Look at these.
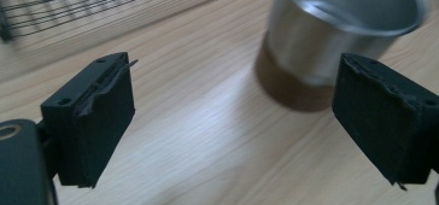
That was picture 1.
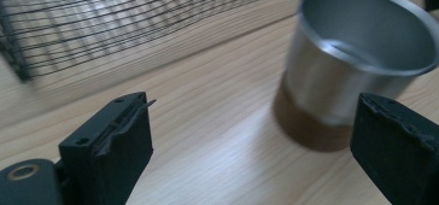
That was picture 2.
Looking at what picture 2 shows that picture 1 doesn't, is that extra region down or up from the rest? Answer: Up.
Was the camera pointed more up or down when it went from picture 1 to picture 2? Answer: Up.
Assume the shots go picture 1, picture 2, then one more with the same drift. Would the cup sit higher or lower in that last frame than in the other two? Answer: Lower.
